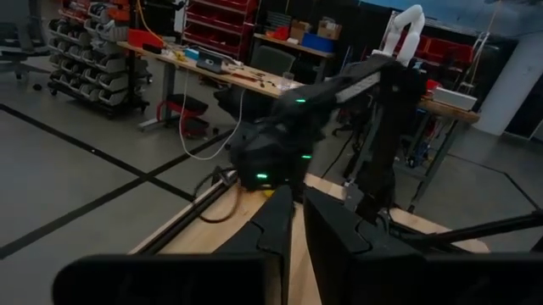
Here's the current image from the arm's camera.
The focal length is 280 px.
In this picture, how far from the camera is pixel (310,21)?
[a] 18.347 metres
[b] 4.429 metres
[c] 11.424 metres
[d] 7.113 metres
[b]
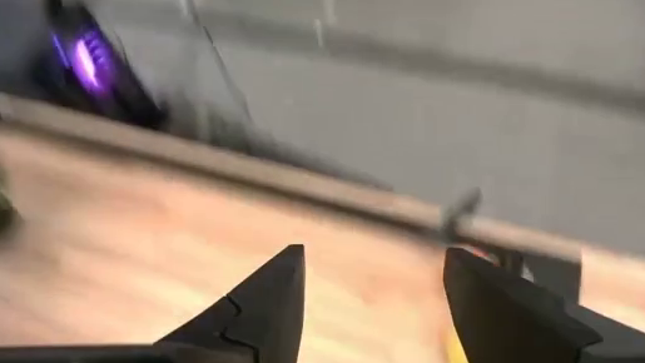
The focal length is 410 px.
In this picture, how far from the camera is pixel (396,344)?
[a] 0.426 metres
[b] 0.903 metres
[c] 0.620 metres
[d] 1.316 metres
[a]
